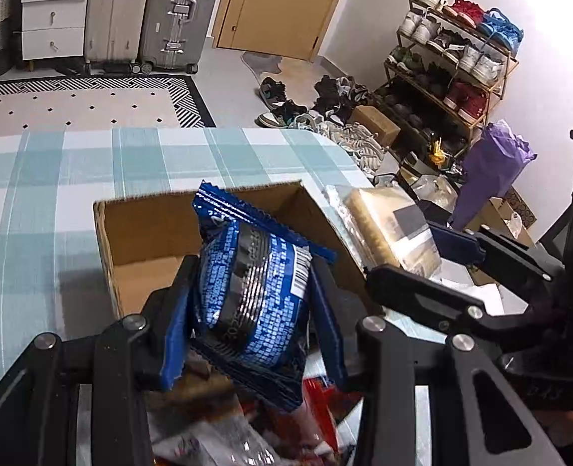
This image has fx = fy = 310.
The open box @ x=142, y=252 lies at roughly 32.4 cm from the camera.
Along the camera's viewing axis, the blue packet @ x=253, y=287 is 10.4 cm out.
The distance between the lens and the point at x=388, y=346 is 7.3 cm.
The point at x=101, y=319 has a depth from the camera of 28.5 cm.
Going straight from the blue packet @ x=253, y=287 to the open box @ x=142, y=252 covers 26.7 cm.
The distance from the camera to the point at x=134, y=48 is 142.1 cm.
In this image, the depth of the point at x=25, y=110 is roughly 104.5 cm.
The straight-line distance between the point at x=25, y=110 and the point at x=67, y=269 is 143.7 cm.
